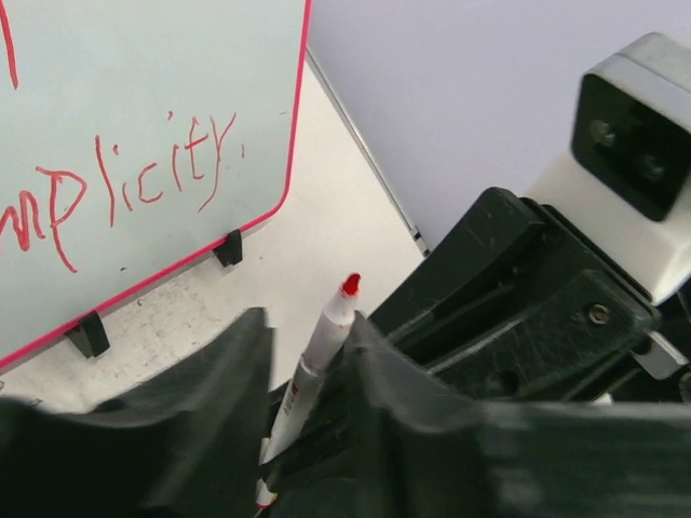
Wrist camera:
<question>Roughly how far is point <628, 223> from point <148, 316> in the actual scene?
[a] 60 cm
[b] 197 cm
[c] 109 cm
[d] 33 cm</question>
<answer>d</answer>
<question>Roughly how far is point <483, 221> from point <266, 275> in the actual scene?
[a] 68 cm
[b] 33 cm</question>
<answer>b</answer>
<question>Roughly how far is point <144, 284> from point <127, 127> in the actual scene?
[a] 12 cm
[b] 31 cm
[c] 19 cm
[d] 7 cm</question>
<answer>a</answer>
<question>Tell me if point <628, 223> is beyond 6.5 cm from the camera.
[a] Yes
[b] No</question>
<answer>a</answer>
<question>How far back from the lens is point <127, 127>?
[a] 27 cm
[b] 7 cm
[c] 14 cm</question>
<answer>a</answer>
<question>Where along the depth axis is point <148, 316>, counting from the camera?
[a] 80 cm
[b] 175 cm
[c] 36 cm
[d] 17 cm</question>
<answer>c</answer>
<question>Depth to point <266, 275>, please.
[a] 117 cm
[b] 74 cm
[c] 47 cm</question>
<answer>c</answer>
